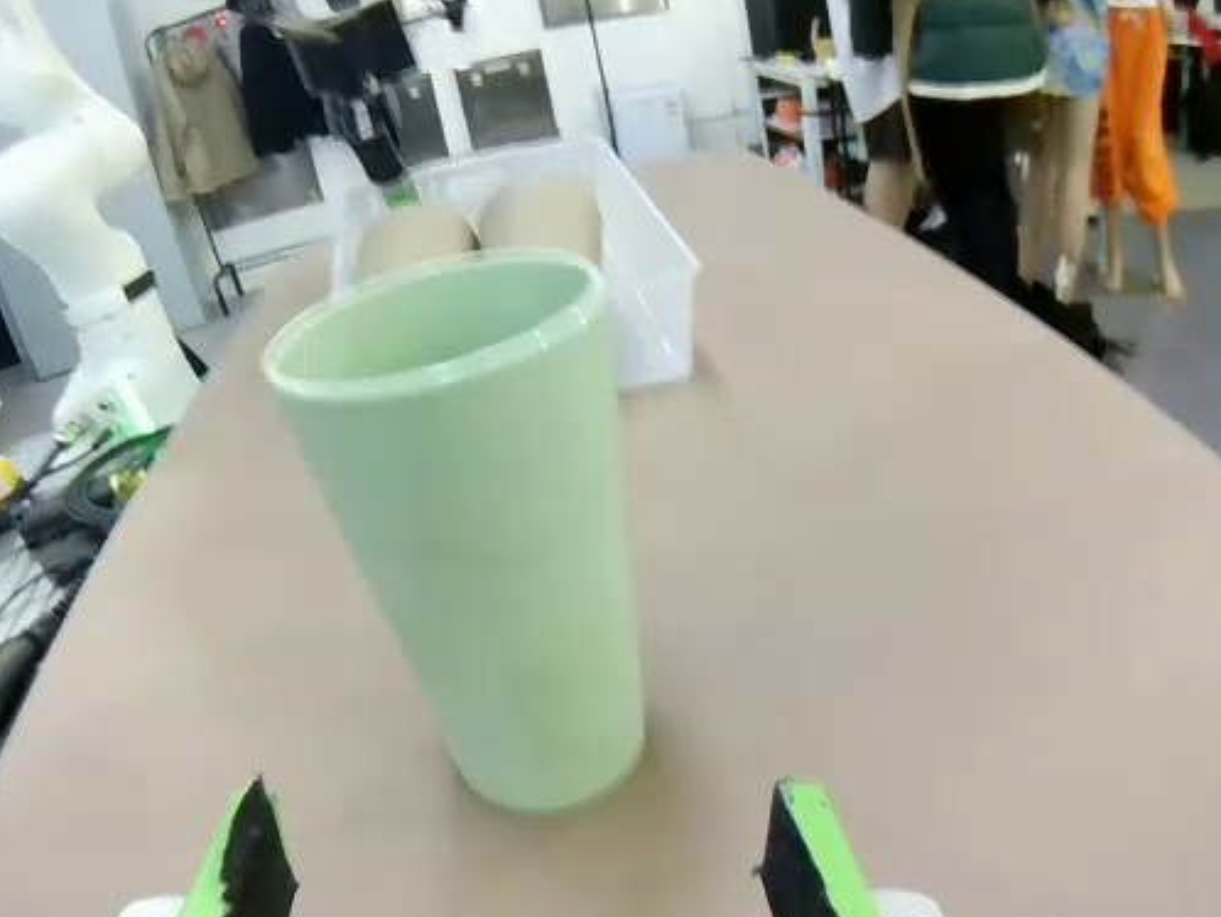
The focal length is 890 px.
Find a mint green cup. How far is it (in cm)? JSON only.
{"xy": [471, 528], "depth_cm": 20.4}
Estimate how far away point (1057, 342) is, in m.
0.47
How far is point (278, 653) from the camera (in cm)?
37.3
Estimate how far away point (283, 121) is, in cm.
346.2
